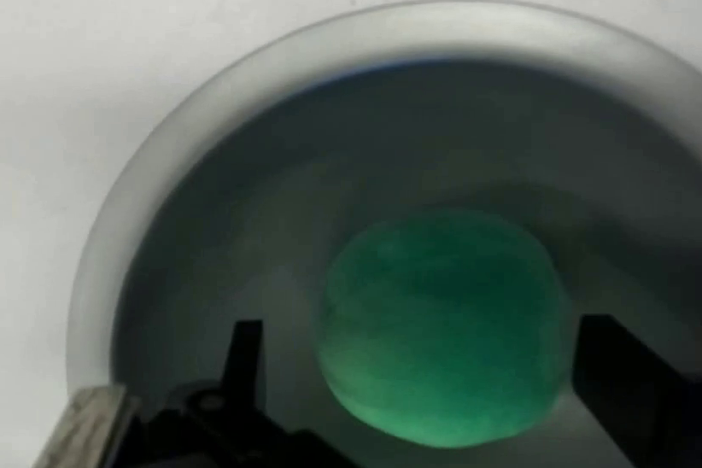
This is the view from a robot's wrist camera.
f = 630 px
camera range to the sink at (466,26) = 5.1 in
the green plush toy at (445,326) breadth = 2.2 in
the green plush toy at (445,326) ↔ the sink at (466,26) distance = 2.4 in
